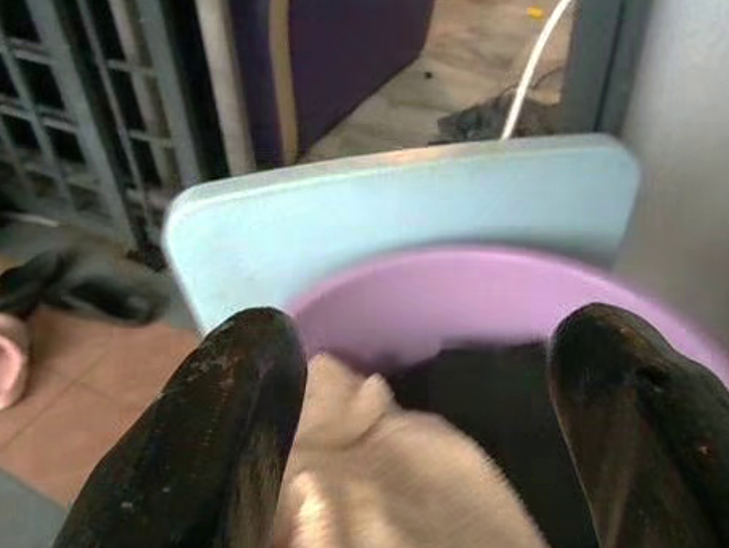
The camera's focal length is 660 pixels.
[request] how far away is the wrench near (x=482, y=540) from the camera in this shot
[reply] There isn't a wrench in this view.
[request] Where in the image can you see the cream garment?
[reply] (x=401, y=535)
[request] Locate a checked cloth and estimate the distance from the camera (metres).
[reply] I can't see the checked cloth here.
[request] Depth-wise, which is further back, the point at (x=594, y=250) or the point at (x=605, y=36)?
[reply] The point at (x=605, y=36).
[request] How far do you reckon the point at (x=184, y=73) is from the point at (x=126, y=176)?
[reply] That's roughly 0.309m.
